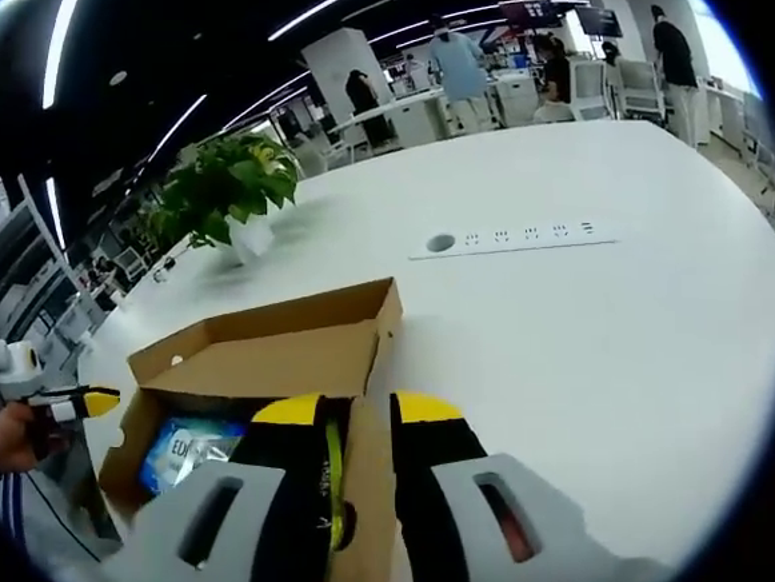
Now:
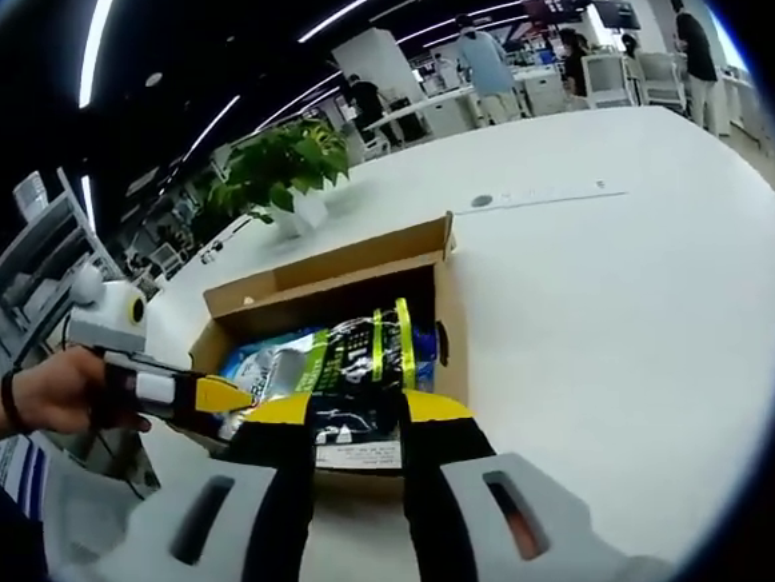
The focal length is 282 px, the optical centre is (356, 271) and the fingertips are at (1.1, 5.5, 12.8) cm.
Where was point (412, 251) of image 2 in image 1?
[345, 318]
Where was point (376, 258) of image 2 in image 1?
[307, 321]
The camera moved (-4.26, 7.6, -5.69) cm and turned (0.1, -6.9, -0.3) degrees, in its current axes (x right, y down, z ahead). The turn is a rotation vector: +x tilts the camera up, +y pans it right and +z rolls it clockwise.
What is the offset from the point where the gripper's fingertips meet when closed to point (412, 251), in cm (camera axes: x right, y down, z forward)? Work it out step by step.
In image 1: (345, 318)
Lens distortion: small
With the camera's turn undone = (345, 318) rotated by (-0.1, 6.9, 0.3) degrees = (379, 319)
Shift in y = 319 − 251 = 68 px
Pixels from centre = 319 − 271 = 48 px
Depth = (focal length × move down − pixels from centre × move ahead) ÷ shift = (282 × 7.6 − 48 × (-5.69)) ÷ 68 = (2143.2 − (-273.12)) ÷ 68 = 2416.32 ÷ 68 = 35.5 cm
Right of the camera ≈ 7.2 cm
Down from the camera ≈ -2.5 cm
From the fingertips = (right, down, depth) − fingertips = (7.2, -2.5, 35.5) − (1.1, 5.5, 12.8) = (6.1, -8.0, 22.7) cm
Between the fingers? no
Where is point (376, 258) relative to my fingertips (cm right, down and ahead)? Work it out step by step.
In image 1: (307, 321)
Lens distortion: small
With the camera's turn undone = (307, 321) rotated by (-0.1, 6.9, 0.3) degrees = (341, 321)
Shift in y = 321 − 258 = 63 px
Pixels from centre = 321 − 271 = 50 px
Depth = (focal length × move down − pixels from centre × move ahead) ÷ shift = (282 × 7.6 − 50 × (-5.69)) ÷ 63 = (2143.2 − (-284.5)) ÷ 63 = 2427.7 ÷ 63 = 38.5 cm
Right of the camera = (x − centre x) × depth ÷ focal length = (376 − 356) × 38.5 ÷ 282 = 2.7 cm
Down from the camera = (y − centre y) × depth ÷ focal length = (258 − 271) × 38.5 ÷ 282 = -1.8 cm
From the fingertips = (right, down, depth) − fingertips = (2.7, -1.8, 38.5) − (1.1, 5.5, 12.8) = (1.6, -7.3, 25.7) cm
Between the fingers? no
